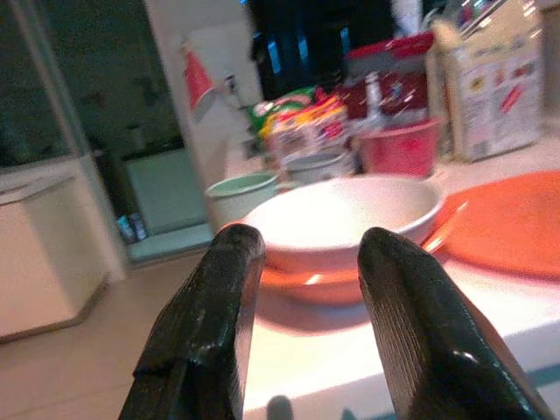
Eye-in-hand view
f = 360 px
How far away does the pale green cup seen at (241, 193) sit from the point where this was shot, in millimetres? Roughly 381 mm.
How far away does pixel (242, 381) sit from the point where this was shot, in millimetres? Roughly 72 mm.
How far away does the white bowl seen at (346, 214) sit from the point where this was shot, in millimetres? Roughly 356 mm.
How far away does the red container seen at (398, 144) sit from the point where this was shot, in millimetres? Roughly 515 mm.
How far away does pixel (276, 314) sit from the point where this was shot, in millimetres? Roughly 289 mm.
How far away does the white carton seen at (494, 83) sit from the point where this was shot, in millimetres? Roughly 527 mm.
